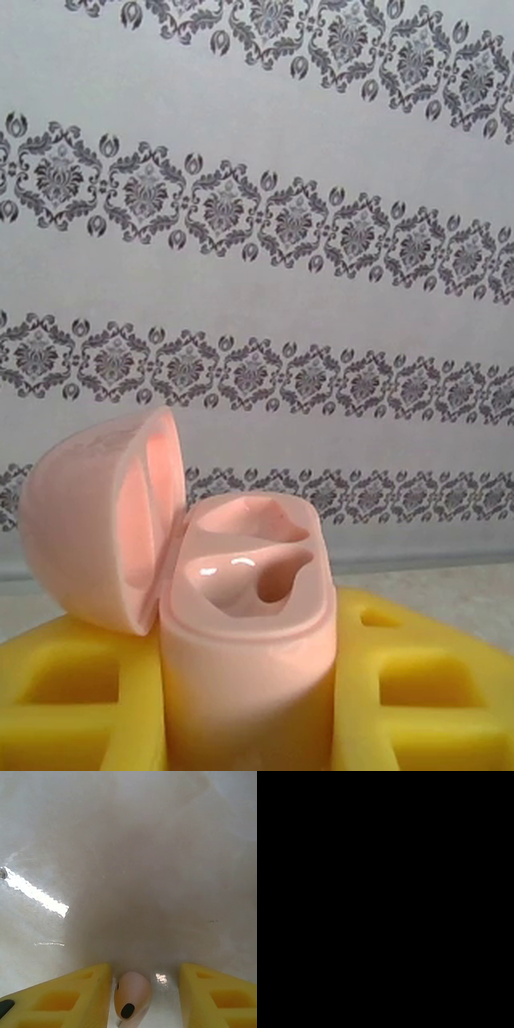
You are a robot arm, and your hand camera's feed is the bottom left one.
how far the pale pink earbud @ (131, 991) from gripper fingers 10 millimetres
